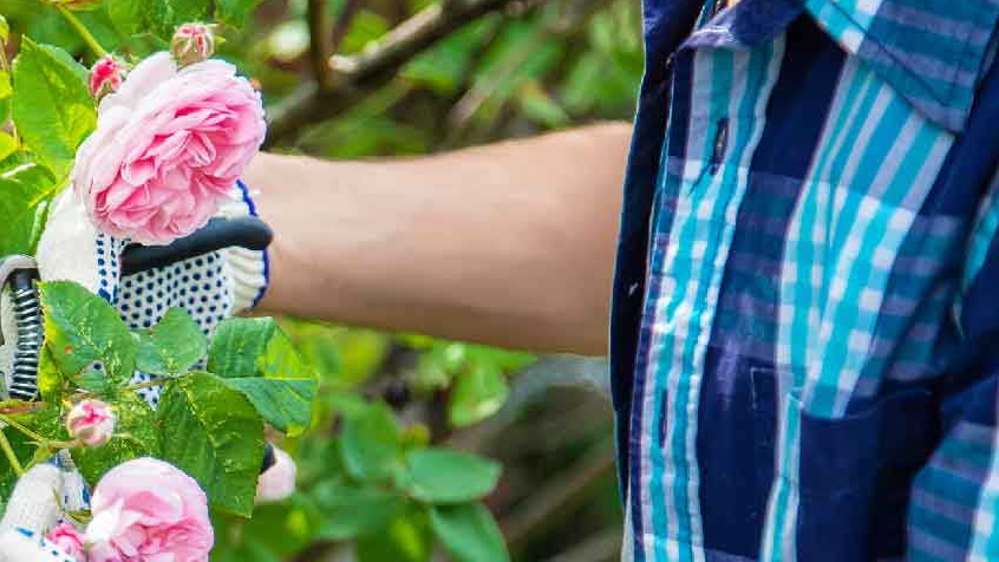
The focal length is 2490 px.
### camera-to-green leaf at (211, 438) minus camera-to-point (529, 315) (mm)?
-326 millimeters

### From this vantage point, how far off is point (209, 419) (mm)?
966 millimeters

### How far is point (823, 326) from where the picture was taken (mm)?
945 millimeters

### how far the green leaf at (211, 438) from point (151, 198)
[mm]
95 millimeters

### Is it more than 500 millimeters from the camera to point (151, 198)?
yes

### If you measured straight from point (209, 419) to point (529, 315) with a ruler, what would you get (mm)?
377 millimeters

